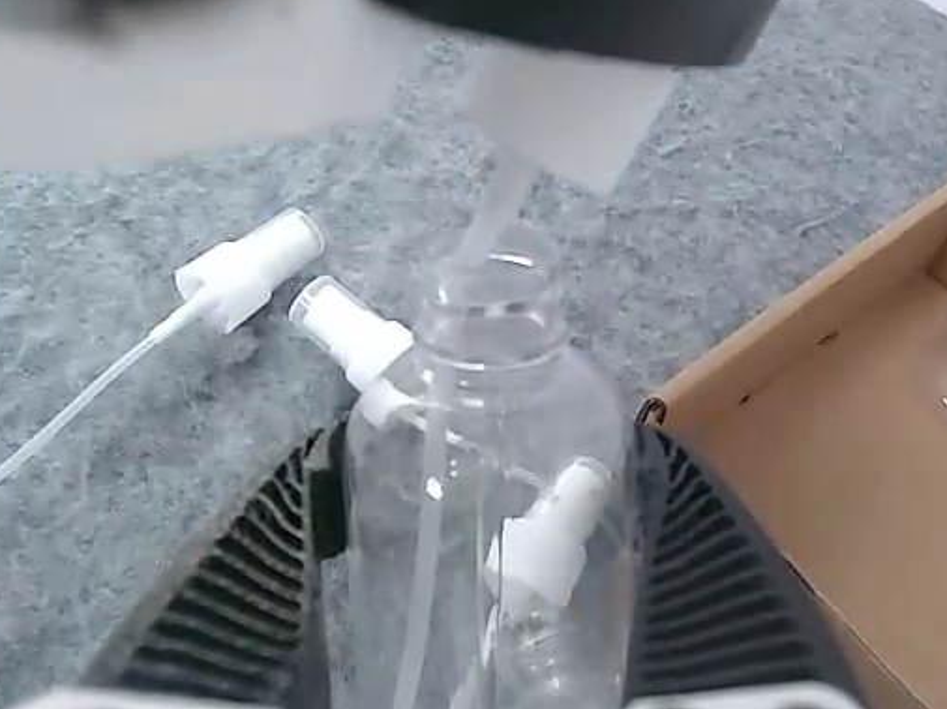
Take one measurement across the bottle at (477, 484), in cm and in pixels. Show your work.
Actual size ≈ 4.0 cm
Opposite edges: (349, 484), (631, 484)
Size in the image = 631 − 349 = 282 px
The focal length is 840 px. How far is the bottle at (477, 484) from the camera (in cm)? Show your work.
Depth = focal length × actual size / size in the image = 840 × 4.0 / 282 = 11.9 cm
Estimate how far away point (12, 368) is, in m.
0.236
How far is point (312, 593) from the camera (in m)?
0.094
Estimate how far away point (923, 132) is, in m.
0.351
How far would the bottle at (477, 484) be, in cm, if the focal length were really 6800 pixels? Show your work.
Depth = focal length × actual size / size in the image = 6800 × 4.0 / 282 = 96.5 cm
